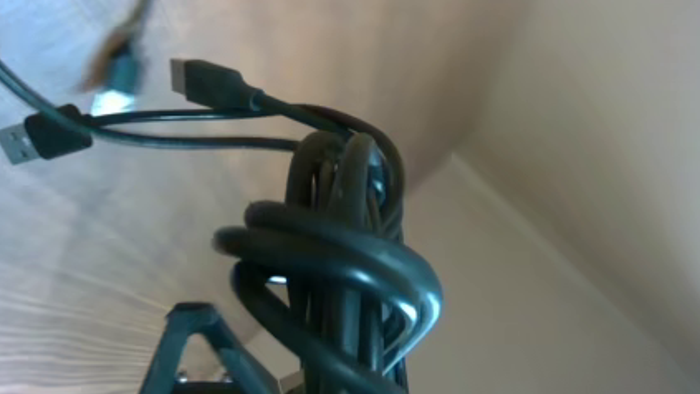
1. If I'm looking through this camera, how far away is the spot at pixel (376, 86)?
approx. 471mm
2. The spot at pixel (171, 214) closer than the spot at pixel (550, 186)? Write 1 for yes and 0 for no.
1
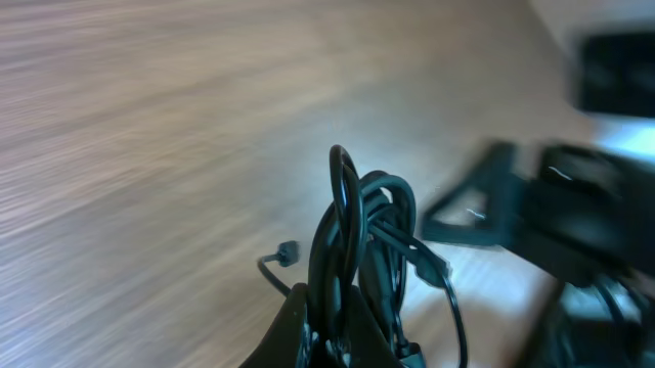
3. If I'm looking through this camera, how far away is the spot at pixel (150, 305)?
approx. 223mm
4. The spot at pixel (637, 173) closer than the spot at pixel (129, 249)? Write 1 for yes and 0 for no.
1
